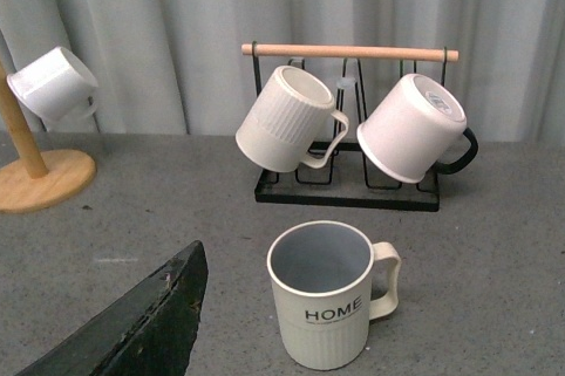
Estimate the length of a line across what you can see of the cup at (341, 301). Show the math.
True span ≈ 11.7 cm
Opposite edges: (325, 221), (353, 360)
Span in the image = sqrt((353 - 325)^2 + (360 - 221)^2) = 142 px
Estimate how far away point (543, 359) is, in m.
0.390
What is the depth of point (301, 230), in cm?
39.8
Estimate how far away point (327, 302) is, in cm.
33.7
